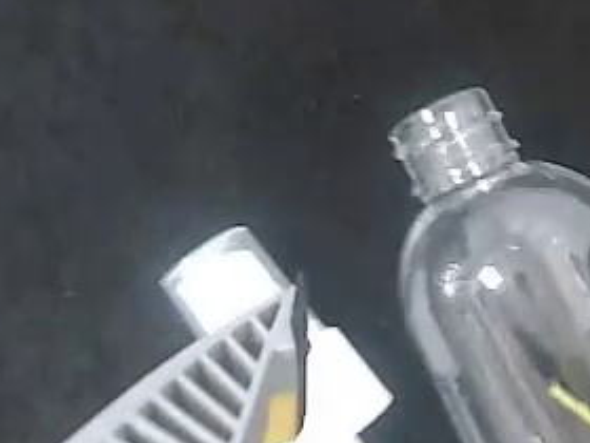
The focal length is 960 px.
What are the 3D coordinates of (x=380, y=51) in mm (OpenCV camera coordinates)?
(18, -36, 203)

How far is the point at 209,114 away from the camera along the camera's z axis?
20.3cm

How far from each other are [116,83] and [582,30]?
100 mm

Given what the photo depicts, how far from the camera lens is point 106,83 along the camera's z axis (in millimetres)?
206

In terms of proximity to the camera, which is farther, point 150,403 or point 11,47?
point 11,47

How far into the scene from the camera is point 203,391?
0.368 ft

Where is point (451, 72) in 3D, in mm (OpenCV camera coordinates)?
(33, -32, 201)

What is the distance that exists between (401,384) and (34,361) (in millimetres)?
72

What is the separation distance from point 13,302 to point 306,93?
0.235ft

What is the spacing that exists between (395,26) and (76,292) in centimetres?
8.5

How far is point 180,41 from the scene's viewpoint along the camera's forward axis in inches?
8.13

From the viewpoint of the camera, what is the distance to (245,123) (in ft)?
0.665

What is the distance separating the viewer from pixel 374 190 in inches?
7.81

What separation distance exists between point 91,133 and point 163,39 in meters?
0.025

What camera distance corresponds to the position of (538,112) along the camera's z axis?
0.199 m

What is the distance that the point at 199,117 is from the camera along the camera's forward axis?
20.3 centimetres

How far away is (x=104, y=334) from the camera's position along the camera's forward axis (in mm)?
198

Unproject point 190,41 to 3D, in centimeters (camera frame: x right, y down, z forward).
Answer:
(-2.2, -3.8, 20.6)

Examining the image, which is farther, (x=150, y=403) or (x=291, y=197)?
(x=291, y=197)

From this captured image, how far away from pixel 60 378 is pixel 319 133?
7.0 cm
